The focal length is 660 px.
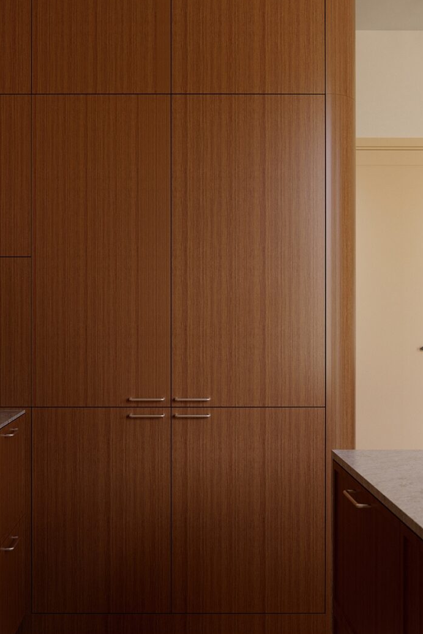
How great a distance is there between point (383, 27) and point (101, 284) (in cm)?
250

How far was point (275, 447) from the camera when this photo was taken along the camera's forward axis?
2.75 meters

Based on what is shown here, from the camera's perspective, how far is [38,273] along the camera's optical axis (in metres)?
2.70

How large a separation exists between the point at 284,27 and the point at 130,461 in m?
1.90

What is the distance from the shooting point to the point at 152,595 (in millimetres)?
2730

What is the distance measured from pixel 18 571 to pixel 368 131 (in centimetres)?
309

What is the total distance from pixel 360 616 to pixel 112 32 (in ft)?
7.60

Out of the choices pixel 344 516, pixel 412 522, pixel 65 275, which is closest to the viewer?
pixel 412 522

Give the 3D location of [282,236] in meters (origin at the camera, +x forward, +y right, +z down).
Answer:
(2.75, 0.29, -0.33)

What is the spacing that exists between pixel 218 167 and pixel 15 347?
3.69 feet

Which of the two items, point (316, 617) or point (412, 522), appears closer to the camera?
point (412, 522)

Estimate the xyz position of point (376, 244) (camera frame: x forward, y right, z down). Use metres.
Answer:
(4.09, 1.00, -0.44)

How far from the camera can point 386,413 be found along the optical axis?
13.4 ft

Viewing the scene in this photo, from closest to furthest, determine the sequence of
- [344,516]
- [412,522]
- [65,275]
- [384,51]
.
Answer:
1. [412,522]
2. [344,516]
3. [65,275]
4. [384,51]

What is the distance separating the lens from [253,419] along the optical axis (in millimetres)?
2747

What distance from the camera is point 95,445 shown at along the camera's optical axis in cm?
272

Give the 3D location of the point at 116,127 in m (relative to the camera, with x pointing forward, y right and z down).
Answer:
(2.71, -0.39, -0.78)

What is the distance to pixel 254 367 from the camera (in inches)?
108

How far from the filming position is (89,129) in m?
2.71

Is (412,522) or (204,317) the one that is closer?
(412,522)

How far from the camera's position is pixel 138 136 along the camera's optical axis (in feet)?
8.92

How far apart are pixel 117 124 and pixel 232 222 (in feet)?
2.05

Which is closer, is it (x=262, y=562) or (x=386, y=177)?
(x=262, y=562)
